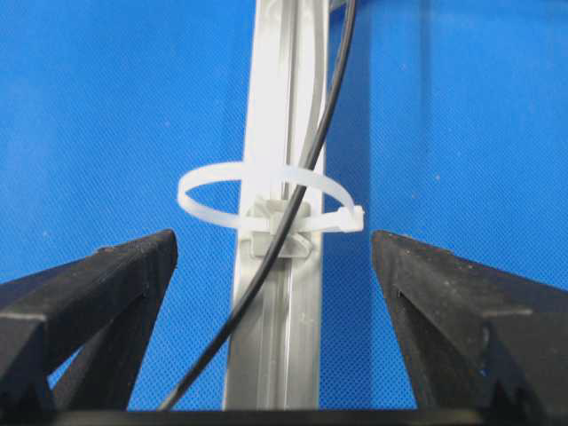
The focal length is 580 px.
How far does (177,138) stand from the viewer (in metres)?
0.235

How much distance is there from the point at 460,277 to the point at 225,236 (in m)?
0.126

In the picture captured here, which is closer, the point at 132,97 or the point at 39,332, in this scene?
the point at 39,332

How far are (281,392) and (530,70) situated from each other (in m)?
0.185

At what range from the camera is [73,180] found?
224 mm

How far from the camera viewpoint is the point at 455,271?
11.1cm

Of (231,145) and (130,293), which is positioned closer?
(130,293)

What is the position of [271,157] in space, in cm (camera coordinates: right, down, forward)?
(-0.3, -2.3, 20.6)

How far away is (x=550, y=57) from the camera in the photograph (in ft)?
0.872

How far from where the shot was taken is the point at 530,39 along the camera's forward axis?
0.269 meters

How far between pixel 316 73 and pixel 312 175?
8.6cm

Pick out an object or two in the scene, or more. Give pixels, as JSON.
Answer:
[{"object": "wire", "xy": [330, 107]}]

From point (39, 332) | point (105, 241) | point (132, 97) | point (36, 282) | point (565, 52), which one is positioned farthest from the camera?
point (565, 52)

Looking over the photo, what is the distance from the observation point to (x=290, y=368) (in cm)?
18.0

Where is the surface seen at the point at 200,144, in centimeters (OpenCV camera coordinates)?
(-3.3, -3.1, 23.5)

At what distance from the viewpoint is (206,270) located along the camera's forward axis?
21.5 cm

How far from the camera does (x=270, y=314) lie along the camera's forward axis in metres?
0.187

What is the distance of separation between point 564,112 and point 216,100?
0.153 metres
